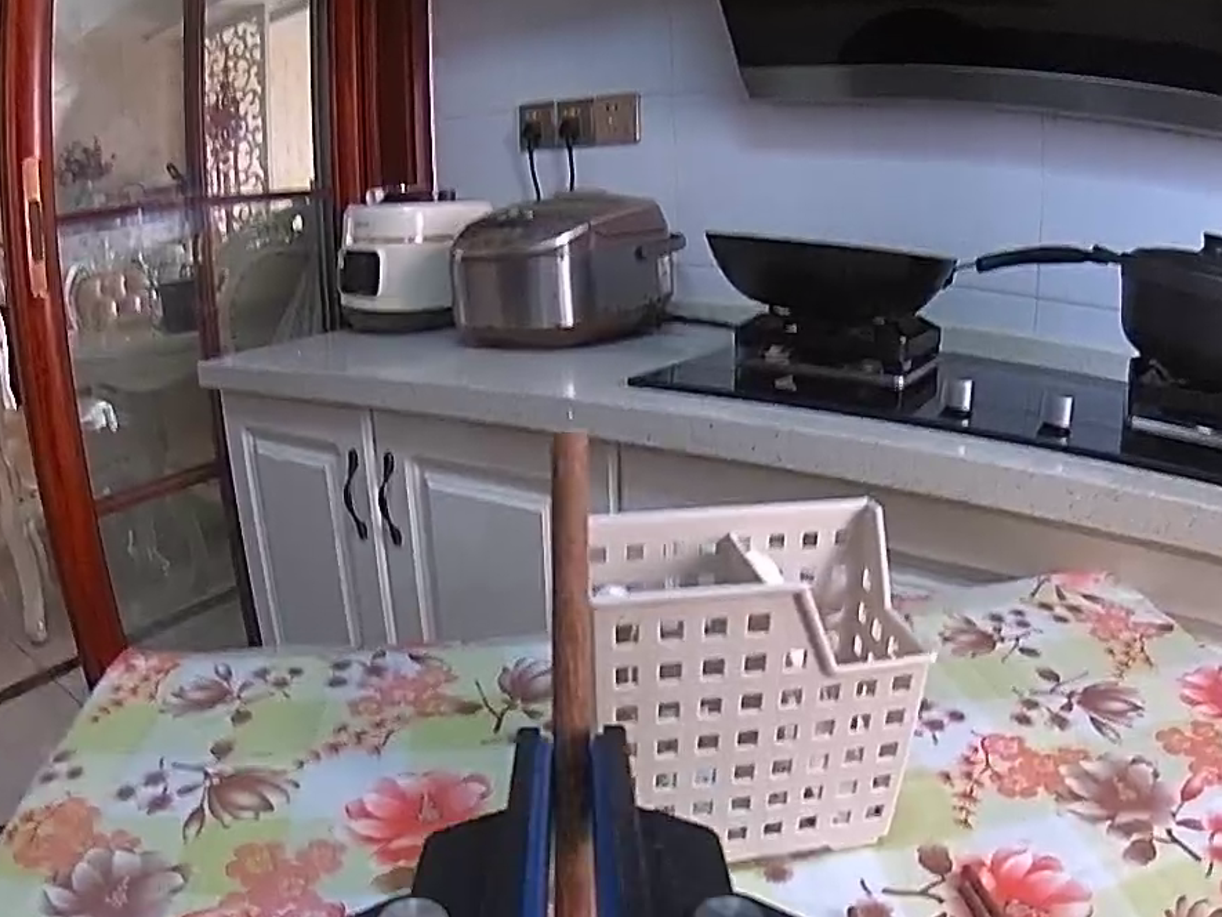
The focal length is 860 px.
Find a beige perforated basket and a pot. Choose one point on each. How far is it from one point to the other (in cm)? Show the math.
Beige perforated basket: pixel (755, 658), depth ≈ 32.7 cm
Pot: pixel (1215, 321), depth ≈ 64.7 cm
Gap across the image ≈ 62.6 cm
Depth gap = 64.7 − 32.7 = 32.0 cm
Total distance = √(gap across the image² + depth gap²) = √(62.6² + 32.0²) = 70.3 cm
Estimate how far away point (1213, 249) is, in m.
0.684
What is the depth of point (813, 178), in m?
1.203
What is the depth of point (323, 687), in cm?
53.0
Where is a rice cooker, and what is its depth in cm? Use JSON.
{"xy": [395, 252], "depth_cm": 132.3}
